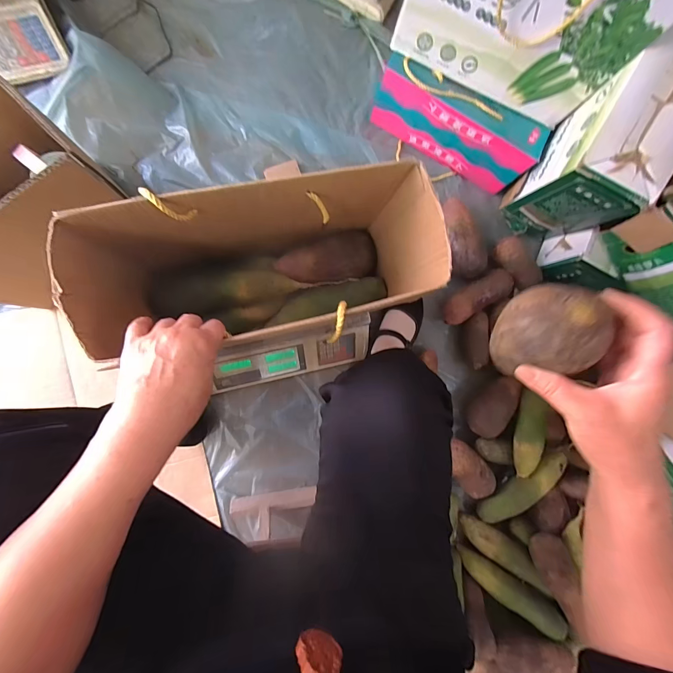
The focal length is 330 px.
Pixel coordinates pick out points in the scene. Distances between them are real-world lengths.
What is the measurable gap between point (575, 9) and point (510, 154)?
210 millimetres

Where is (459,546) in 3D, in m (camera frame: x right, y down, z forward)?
(0.266, 0.455, 0.710)

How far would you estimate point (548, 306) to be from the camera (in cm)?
24.7

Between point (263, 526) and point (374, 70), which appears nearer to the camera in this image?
point (263, 526)

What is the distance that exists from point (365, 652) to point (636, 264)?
729mm

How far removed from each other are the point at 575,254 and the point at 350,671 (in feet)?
2.530

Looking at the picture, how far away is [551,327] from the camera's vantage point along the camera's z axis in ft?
0.801

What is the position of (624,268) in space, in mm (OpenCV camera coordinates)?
(548, -129, 624)

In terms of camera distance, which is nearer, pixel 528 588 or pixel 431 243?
pixel 431 243

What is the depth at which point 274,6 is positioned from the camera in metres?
0.699

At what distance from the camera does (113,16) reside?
65.3cm

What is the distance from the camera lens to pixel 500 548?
2.210 feet

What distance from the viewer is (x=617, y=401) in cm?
24.2

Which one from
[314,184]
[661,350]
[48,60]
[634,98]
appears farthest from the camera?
[48,60]

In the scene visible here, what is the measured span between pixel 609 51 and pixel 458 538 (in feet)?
2.980

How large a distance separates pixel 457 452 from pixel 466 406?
10.1cm

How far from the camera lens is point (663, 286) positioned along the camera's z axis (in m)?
0.582

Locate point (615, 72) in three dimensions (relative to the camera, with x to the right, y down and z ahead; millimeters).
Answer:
(439, -415, 516)

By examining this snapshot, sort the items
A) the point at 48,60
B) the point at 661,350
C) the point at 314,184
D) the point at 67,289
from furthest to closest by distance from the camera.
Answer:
the point at 48,60
the point at 314,184
the point at 67,289
the point at 661,350

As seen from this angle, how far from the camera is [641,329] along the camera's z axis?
9.37 inches

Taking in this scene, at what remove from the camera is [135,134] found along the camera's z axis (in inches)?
25.37

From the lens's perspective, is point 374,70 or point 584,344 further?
point 374,70

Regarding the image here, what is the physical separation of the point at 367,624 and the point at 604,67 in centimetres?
82.5
